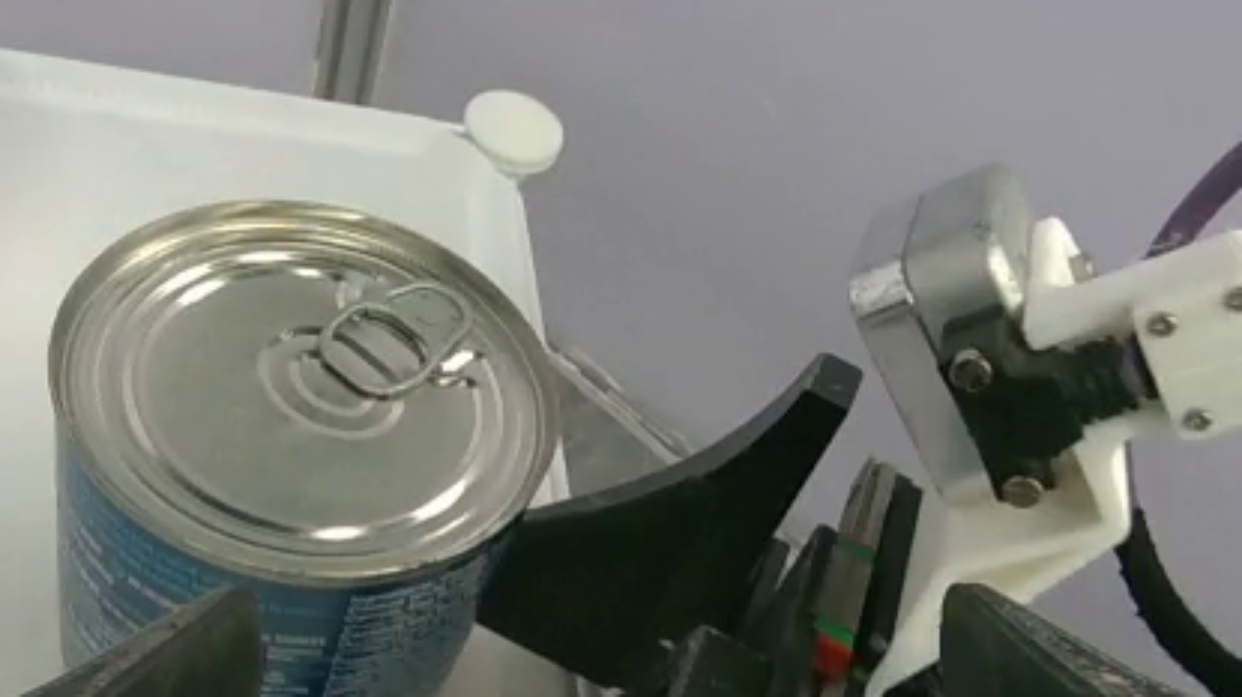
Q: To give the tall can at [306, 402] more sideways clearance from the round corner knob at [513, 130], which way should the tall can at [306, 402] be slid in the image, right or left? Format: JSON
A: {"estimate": "left"}
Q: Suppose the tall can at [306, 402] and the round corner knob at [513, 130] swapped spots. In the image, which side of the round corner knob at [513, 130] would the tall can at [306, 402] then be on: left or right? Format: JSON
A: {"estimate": "right"}
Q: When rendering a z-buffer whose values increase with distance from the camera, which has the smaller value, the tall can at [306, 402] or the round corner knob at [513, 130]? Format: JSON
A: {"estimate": "the tall can"}
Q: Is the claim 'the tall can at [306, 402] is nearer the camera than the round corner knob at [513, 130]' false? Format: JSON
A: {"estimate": "no"}
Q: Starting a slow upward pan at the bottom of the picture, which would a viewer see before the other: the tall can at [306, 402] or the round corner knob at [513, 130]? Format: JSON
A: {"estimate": "the tall can"}
